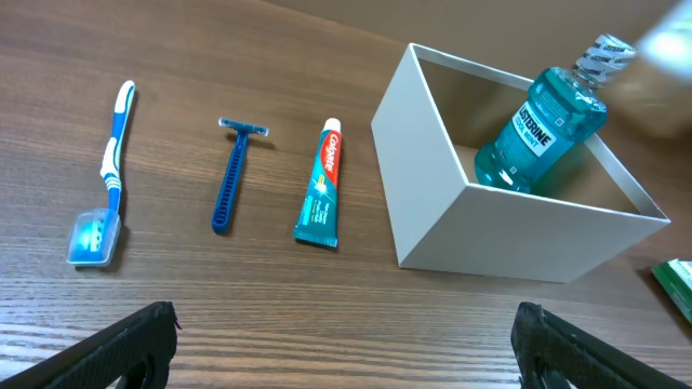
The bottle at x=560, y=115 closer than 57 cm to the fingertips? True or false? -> true
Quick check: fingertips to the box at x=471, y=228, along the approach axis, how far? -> around 143 mm
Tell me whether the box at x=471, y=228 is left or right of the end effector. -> right
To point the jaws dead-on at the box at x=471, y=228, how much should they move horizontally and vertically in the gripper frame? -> 89 mm right, 59 mm down
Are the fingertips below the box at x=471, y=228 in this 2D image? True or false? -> true
